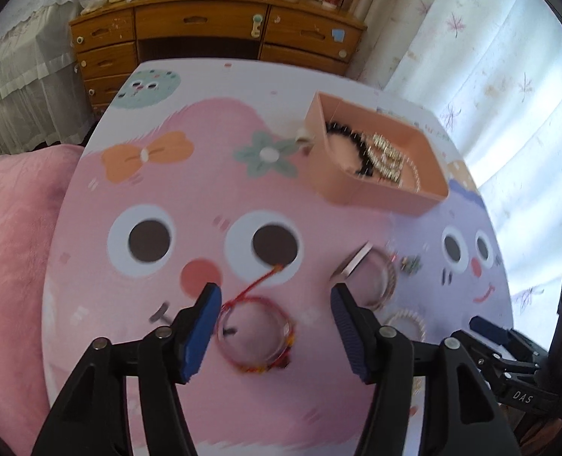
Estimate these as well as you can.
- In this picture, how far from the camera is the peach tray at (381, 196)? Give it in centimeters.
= 22.3
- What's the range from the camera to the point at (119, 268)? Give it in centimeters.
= 16.4
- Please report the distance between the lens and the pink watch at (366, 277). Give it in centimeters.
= 21.2
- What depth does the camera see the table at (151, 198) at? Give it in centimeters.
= 19.8
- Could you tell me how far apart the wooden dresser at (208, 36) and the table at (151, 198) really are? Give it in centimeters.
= 78.4
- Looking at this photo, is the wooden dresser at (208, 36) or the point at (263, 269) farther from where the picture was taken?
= wooden dresser at (208, 36)
